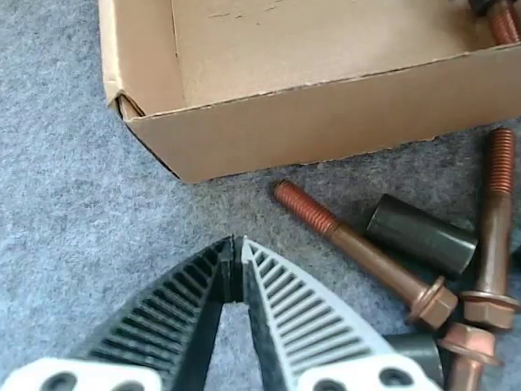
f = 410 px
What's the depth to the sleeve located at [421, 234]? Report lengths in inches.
5.3
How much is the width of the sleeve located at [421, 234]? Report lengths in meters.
0.015
